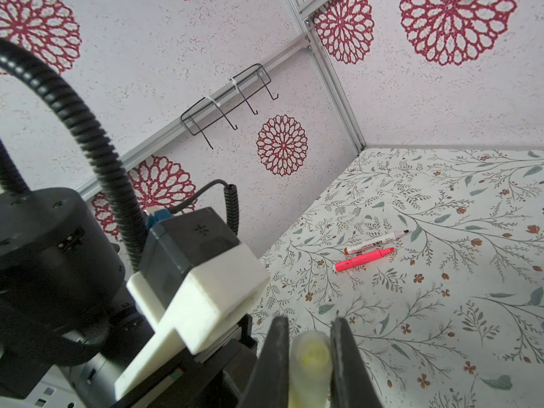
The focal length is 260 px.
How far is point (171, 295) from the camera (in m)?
0.102
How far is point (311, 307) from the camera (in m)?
0.476
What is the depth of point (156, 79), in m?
0.579
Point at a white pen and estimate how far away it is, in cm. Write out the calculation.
Position in the image: (392, 236)
Edge pixels: (344, 253), (408, 231)
Apparent span = √((408 - 344)² + (253 - 231)²) = 68 px
Physical span ≈ 13.0 cm
Depth = focal length · physical span / apparent span = 260 · 13.0 / 68 = 49.7 cm
